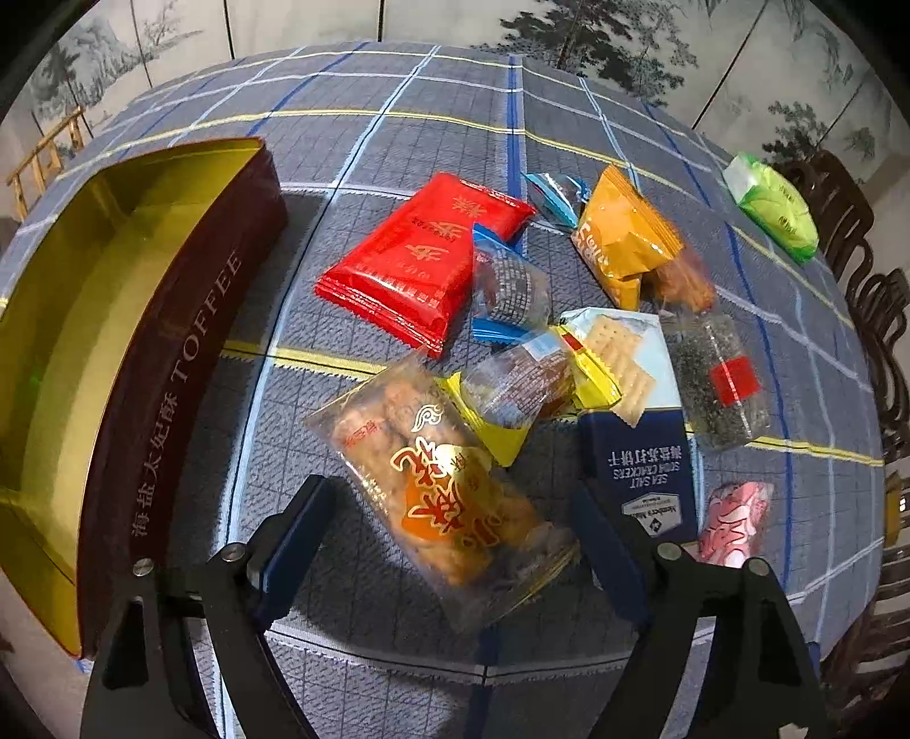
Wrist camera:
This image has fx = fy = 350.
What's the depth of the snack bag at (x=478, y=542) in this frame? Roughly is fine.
10 cm

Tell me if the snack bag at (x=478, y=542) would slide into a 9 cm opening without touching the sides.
yes

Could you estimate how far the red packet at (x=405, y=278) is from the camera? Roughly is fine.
14 cm

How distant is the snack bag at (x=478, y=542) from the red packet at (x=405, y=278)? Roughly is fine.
10 cm

